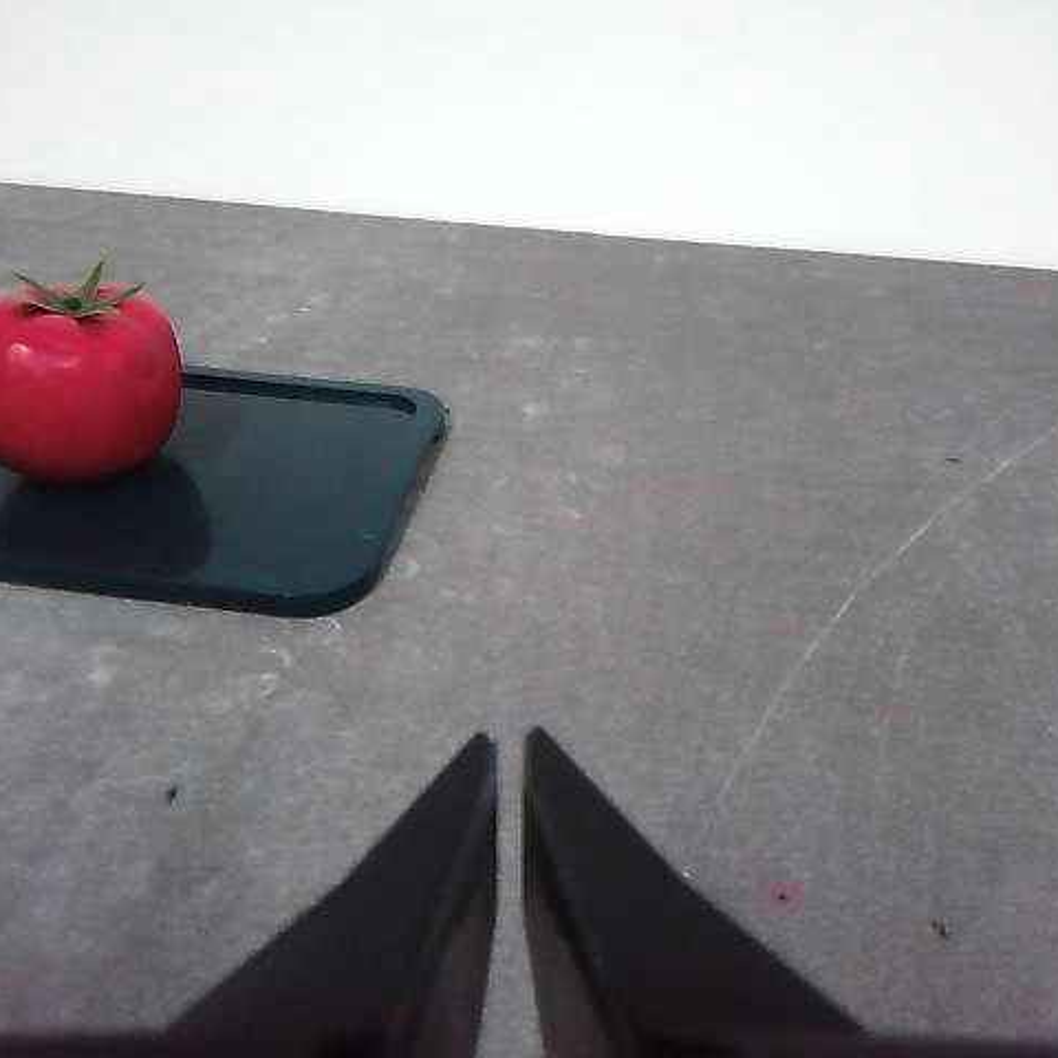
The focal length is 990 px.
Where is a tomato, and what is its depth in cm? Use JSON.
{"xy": [62, 375], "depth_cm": 34.1}
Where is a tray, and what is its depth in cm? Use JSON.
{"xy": [274, 501], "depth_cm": 37.8}
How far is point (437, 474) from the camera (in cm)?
40.6
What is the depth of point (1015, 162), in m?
0.63
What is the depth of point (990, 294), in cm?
61.5
